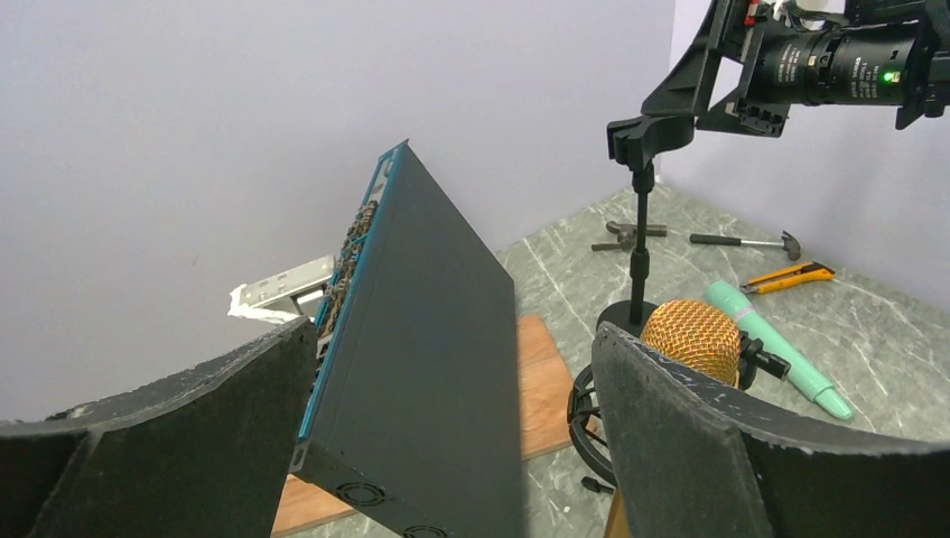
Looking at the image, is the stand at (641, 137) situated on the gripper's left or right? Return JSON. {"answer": "right"}
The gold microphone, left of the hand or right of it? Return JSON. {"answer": "right"}
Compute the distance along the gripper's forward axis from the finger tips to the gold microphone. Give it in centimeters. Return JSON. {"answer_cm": 3.5}
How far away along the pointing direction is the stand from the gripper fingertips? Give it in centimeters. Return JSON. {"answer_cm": 33.8}
